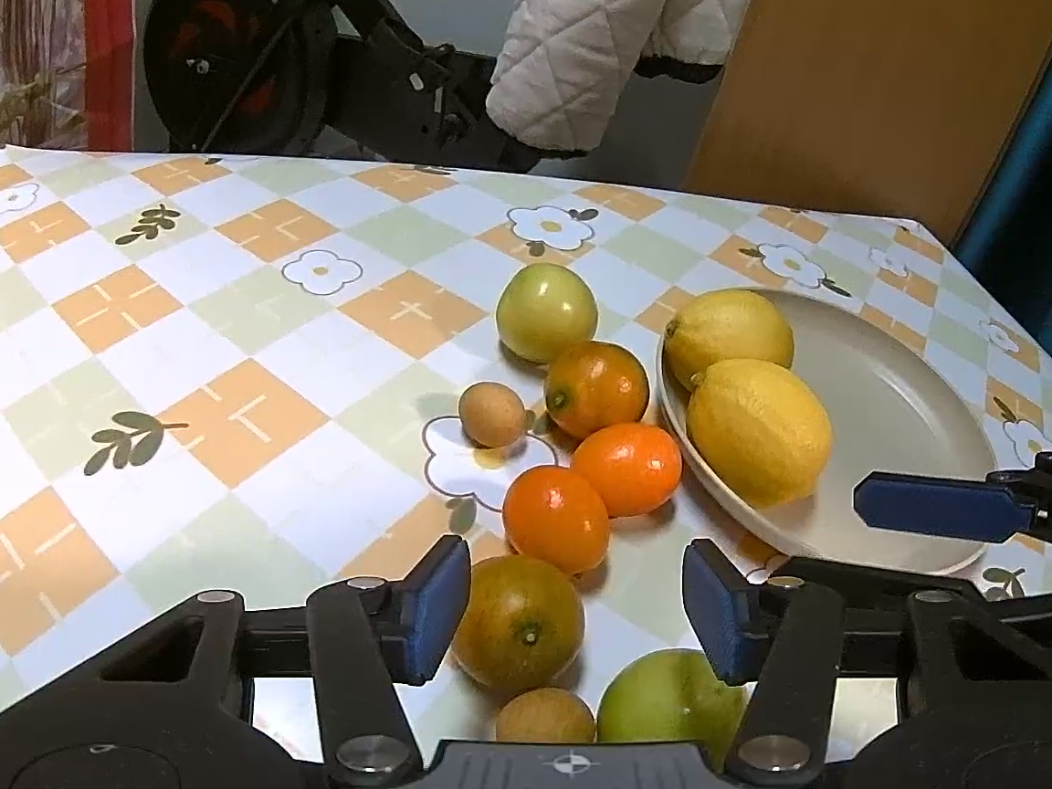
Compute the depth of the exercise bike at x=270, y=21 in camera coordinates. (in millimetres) 942 millimetres
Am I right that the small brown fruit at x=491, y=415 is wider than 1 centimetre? yes
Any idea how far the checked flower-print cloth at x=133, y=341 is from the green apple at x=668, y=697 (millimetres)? 272 millimetres
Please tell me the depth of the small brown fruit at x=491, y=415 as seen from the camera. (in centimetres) 27.0 centimetres
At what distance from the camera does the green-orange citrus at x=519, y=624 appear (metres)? 0.184 metres
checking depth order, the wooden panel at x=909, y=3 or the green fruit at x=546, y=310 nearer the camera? the green fruit
